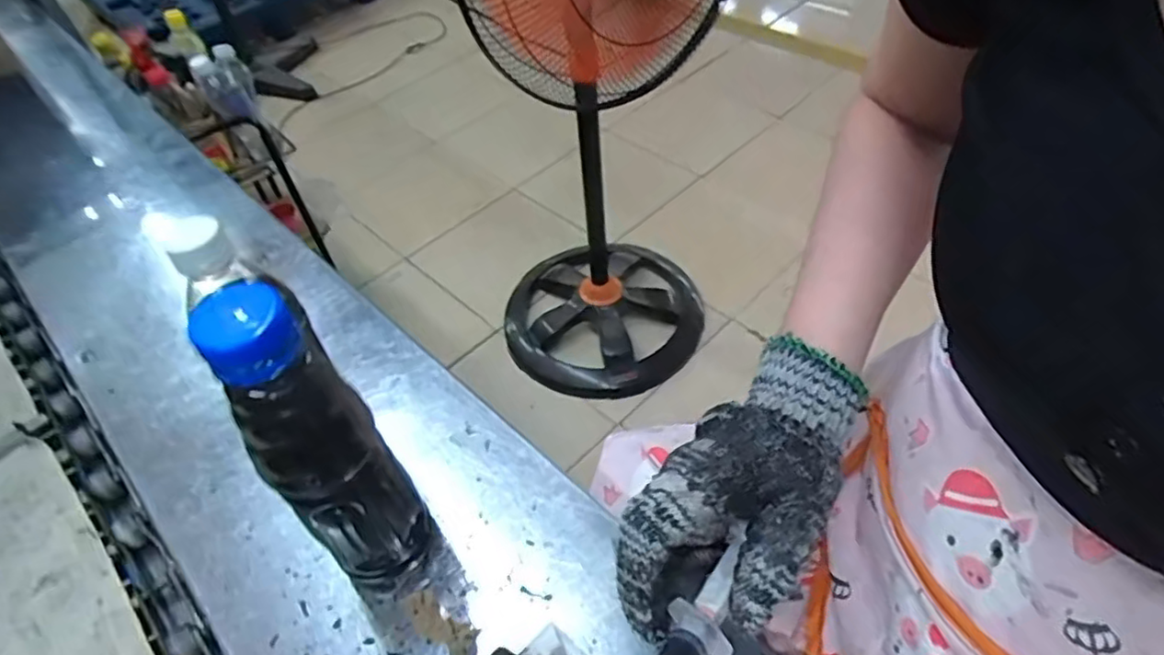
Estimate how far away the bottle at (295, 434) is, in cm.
34.7
